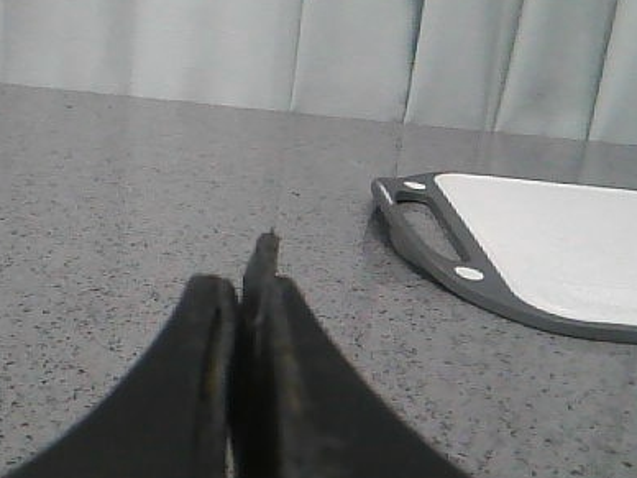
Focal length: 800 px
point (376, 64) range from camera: 0.78 m
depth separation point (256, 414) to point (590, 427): 0.23 m
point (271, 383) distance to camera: 0.10 m
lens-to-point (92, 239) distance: 0.44 m
